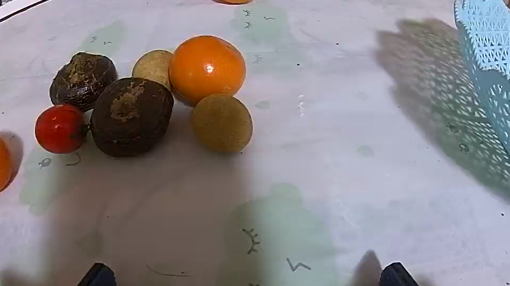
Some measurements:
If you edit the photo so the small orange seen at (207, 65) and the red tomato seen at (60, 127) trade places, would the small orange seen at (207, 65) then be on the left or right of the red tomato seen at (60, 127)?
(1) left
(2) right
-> (1)
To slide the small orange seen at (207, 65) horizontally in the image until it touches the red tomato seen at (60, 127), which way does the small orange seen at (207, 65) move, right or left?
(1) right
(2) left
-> (2)
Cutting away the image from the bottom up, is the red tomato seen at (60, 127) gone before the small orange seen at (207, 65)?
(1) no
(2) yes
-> (2)
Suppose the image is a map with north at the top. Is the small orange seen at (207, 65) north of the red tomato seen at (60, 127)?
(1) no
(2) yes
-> (2)
